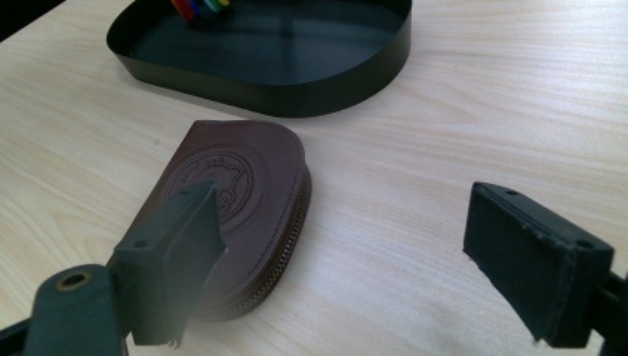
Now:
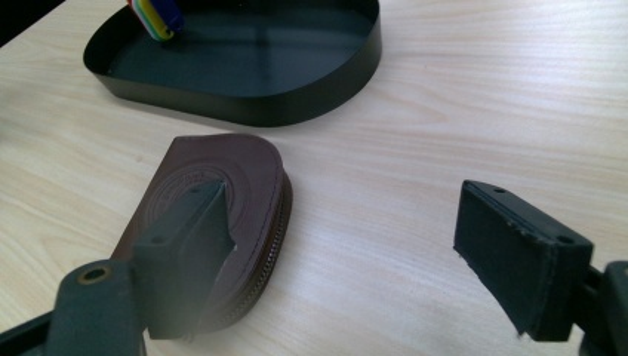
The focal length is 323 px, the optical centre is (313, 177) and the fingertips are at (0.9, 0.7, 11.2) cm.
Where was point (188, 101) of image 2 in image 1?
[211, 87]
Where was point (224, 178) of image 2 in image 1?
[243, 165]
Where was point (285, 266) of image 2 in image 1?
[301, 259]
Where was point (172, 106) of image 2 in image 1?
[193, 91]
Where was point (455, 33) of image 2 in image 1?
[487, 33]
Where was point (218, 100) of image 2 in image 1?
[240, 87]
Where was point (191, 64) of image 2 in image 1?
[215, 51]
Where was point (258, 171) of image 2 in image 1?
[279, 160]
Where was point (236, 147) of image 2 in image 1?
[257, 134]
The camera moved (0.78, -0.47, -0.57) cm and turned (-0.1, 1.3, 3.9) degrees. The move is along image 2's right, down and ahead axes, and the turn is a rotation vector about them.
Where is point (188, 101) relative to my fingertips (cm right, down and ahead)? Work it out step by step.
Match in image 1: (211, 87)
Lens distortion: small
Without the rotation = (211, 87) rotated by (0.1, -1.3, -3.9) degrees = (197, 93)
Disparity in x = 197 - 188 = 9 px, too small to triangulate
Depth by eye: about 24.5 cm
Right of the camera = (x - centre x) * depth / focal length = (188 - 313) * 24.5 / 323 = -9.5 cm
Down from the camera = (y - centre y) * depth / focal length = (101 - 177) * 24.5 / 323 = -5.8 cm
From the fingertips = (right, down, depth) - fingertips = (-9.5, -5.8, 24.5) - (0.9, 0.7, 11.2) = (-10.4, -6.5, 13.3) cm
Between the fingers? no
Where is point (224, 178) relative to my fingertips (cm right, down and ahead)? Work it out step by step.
Match in image 1: (243, 165)
Lens distortion: small
Without the rotation = (243, 165) rotated by (0.1, -1.3, -3.9) degrees = (235, 169)
Disparity in x = 235 - 224 = 11 px
Pixels from centre = 235 - 313 = -78 px
Depth = (focal length * move right - pixels from centre * move ahead) / disparity = (323 * 0.78 - (-78) * (-0.57)) / 11 = (251.94 - 44.46) / 11 = 207.48 / 11 = 18.9 cm
Right of the camera = (x - centre x) * depth / focal length = (224 - 313) * 18.9 / 323 = -5.2 cm
Down from the camera = (y - centre y) * depth / focal length = (178 - 177) * 18.9 / 323 = 0.1 cm
From the fingertips = (right, down, depth) - fingertips = (-5.2, 0.1, 18.9) - (0.9, 0.7, 11.2) = (-6.1, -0.6, 7.7) cm
Between the fingers? no
